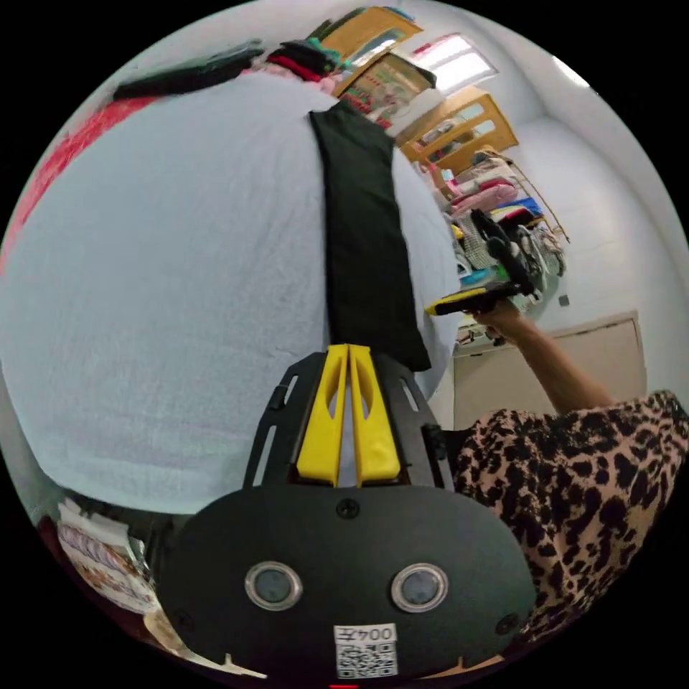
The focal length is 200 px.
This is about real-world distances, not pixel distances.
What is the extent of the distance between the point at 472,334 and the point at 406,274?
229.3 cm

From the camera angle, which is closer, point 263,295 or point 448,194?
point 263,295

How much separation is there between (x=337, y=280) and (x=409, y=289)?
0.194 m

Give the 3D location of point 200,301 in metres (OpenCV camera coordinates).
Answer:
(-0.152, -0.051, 0.174)

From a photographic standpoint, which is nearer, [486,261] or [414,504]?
[414,504]

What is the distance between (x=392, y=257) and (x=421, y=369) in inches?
9.52

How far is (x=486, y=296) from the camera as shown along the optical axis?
12.87 inches

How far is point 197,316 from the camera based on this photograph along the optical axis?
0.170 m

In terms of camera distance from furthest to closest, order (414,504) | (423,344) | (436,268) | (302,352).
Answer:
(436,268)
(423,344)
(302,352)
(414,504)

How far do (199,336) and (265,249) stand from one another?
0.137 meters

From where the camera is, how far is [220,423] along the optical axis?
0.169m

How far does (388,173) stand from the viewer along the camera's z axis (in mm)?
483

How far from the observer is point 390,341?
33.4 cm

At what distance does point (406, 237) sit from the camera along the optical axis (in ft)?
1.529

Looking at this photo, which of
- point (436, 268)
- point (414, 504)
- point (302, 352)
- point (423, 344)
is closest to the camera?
point (414, 504)

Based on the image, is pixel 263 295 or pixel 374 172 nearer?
pixel 263 295

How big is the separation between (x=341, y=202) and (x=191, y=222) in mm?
270

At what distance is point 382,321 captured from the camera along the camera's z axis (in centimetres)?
33.2

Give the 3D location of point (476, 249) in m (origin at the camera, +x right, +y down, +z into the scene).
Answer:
(1.214, -0.942, 1.507)

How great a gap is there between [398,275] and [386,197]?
0.251m

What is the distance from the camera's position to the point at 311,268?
26.6cm

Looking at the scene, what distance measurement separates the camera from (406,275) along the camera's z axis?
1.360 feet

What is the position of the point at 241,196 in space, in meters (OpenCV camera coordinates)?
(-0.150, -0.219, 0.213)
